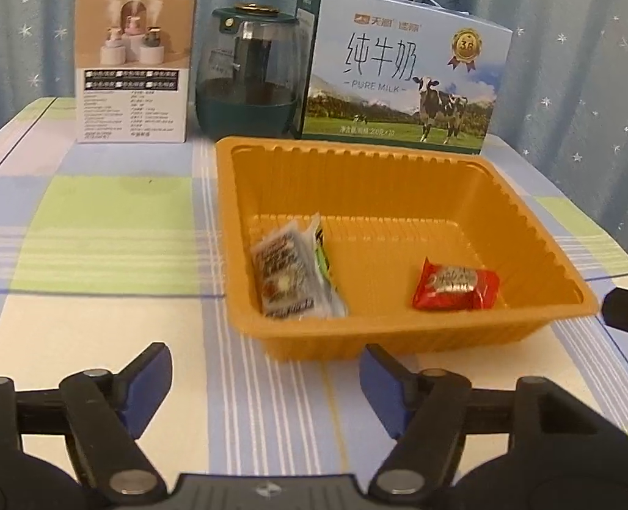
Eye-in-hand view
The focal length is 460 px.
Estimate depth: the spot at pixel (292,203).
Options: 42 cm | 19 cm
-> 42 cm
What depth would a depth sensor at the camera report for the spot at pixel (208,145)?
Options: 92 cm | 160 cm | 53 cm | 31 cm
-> 53 cm
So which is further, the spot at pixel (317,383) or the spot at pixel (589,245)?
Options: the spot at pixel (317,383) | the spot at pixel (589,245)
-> the spot at pixel (589,245)
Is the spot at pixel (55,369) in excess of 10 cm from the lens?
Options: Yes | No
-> Yes
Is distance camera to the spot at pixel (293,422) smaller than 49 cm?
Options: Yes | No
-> Yes
